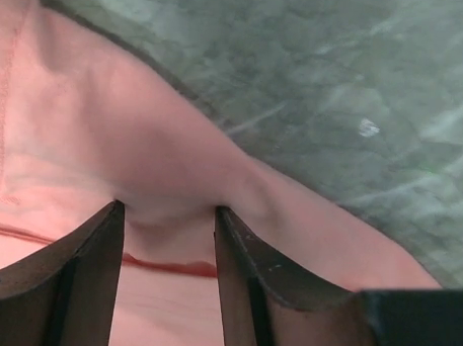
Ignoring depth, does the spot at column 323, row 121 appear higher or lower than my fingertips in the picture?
higher
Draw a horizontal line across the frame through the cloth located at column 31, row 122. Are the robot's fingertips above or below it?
below
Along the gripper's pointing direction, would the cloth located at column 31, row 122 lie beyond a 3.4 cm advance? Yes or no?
no
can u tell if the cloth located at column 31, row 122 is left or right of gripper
left
